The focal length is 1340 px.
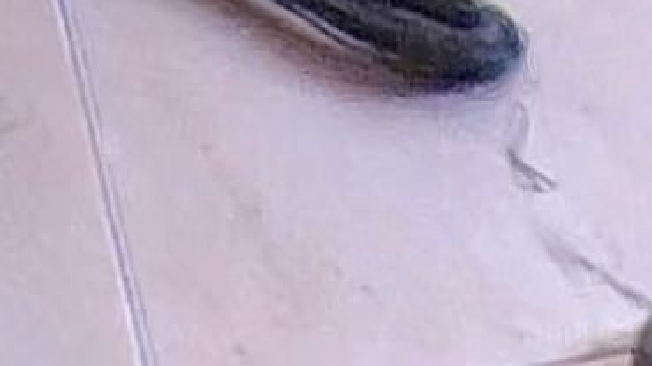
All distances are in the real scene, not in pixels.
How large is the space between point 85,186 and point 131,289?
0.226ft

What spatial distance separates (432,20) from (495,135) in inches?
3.14

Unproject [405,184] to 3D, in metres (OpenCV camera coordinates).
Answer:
(0.038, 0.001, 0.653)

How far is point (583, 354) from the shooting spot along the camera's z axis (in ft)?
1.956

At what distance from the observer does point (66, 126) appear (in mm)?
676

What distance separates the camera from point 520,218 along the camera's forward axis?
638 mm

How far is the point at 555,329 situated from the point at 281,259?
0.417 ft

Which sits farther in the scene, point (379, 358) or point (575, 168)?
point (575, 168)

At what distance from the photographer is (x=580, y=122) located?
66.1 cm

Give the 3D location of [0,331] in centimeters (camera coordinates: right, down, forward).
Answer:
(-14.4, 6.6, 58.8)

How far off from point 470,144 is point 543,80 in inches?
1.98

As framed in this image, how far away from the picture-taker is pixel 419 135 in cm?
66.8

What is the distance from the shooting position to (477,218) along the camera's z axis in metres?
0.639

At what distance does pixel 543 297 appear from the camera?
0.612m

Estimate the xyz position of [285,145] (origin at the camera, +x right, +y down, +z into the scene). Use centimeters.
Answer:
(-2.0, -1.8, 66.1)

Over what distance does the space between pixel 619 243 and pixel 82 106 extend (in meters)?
0.275

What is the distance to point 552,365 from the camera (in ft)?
1.943

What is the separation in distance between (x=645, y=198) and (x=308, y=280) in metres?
0.169

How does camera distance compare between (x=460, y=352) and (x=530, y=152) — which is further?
(x=530, y=152)

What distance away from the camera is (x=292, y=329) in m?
0.598

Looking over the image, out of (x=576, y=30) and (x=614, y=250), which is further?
(x=576, y=30)
